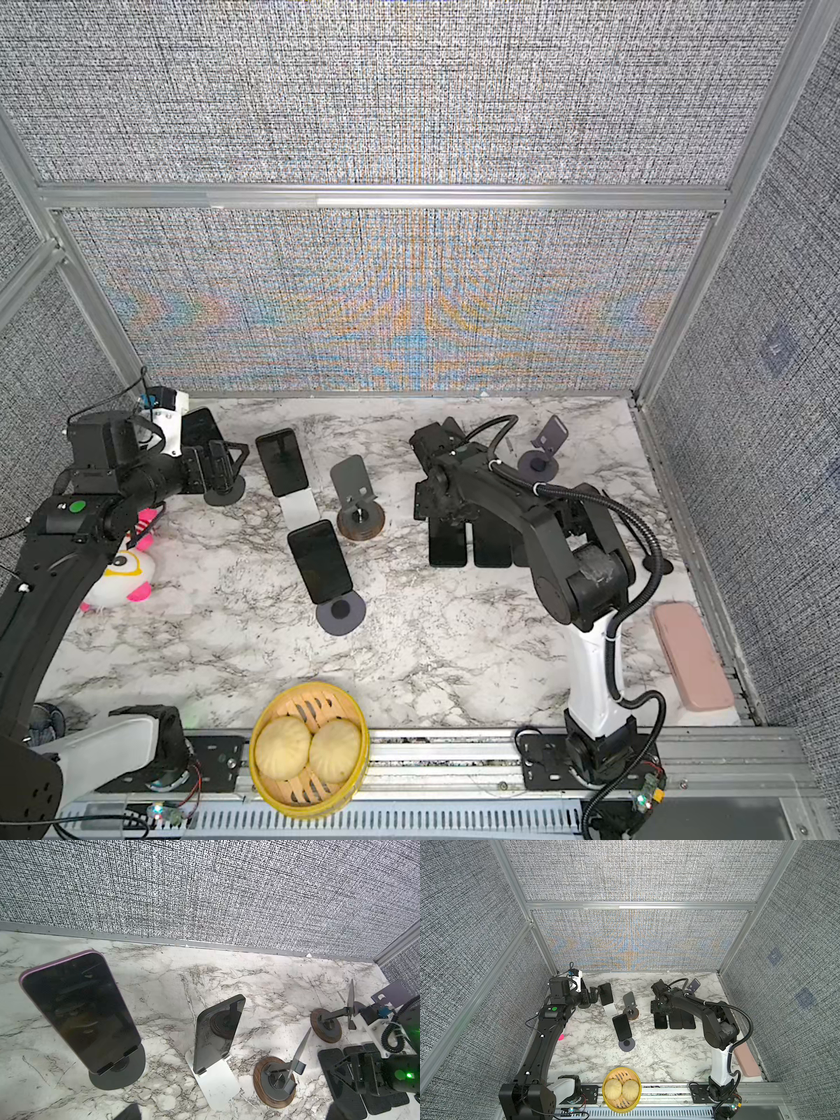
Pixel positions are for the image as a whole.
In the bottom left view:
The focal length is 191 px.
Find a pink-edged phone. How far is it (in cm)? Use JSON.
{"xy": [81, 1010], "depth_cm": 21.1}
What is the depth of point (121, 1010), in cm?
24.7
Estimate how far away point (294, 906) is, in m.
0.533
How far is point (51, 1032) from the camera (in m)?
0.315
